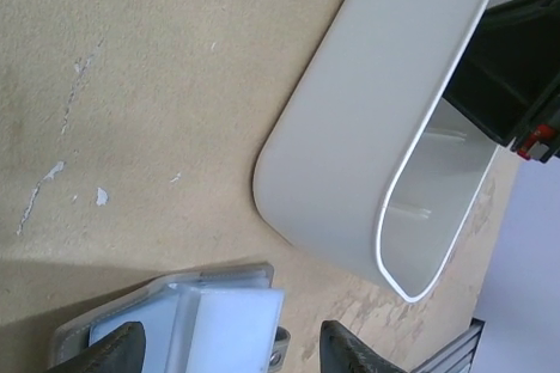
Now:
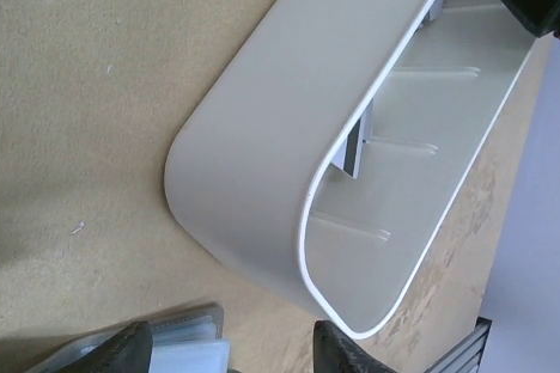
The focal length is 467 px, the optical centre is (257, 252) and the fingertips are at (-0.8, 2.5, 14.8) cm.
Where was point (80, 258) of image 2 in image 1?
[174, 204]
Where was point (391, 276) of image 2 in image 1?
[432, 250]
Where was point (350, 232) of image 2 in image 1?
[393, 211]
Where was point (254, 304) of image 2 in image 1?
[296, 269]
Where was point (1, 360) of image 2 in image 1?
[108, 284]
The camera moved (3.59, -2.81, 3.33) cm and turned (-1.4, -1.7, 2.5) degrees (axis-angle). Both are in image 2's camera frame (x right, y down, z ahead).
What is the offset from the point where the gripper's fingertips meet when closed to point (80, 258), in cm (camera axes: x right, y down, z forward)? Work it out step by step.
Same point in image 1: (174, 204)
Lens distortion: small
With the camera's turn undone = (174, 204) rotated by (1.4, 1.7, -2.5) degrees = (186, 196)
Parallax in x = 186 - 80 = 106 px
Pixels from centre = 186 - 257 = -71 px
Depth = (focal length * move right - pixels from centre * move ahead) / parallax = (467 * 3.59 - (-71) * 3.33) / 106 = (1676.53 - (-236.43)) / 106 = 1912.96 / 106 = 18.0 cm
Right of the camera = (x - centre x) * depth / focal length = (80 - 257) * 18.0 / 467 = -6.8 cm
Down from the camera = (y - centre y) * depth / focal length = (258 - 252) * 18.0 / 467 = 0.2 cm
Offset = (right, down, depth) - fingertips = (-6.8, 0.2, 18.0) - (-0.8, 2.5, 14.8) = (-6.0, -2.3, 3.2) cm
If I closed now, would that point be between the fingertips? no
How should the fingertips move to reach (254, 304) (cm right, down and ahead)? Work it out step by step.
Same point in image 1: (296, 269)
Lens distortion: small
With the camera's turn undone = (296, 269) rotated by (1.4, 1.7, -2.5) degrees = (310, 256)
Parallax in x = 310 - 254 = 56 px
Pixels from centre = 310 - 257 = 53 px
Depth = (focal length * move right - pixels from centre * move ahead) / parallax = (467 * 3.59 - 53 * 3.33) / 56 = (1676.53 - 176.49) / 56 = 1500.04 / 56 = 26.8 cm
Right of the camera = (x - centre x) * depth / focal length = (254 - 257) * 26.8 / 467 = -0.2 cm
Down from the camera = (y - centre y) * depth / focal length = (304 - 252) * 26.8 / 467 = 3.0 cm
Offset = (right, down, depth) - fingertips = (-0.2, 3.0, 26.8) - (-0.8, 2.5, 14.8) = (0.6, 0.5, 12.0) cm
If I closed now, would that point be between the fingertips? no
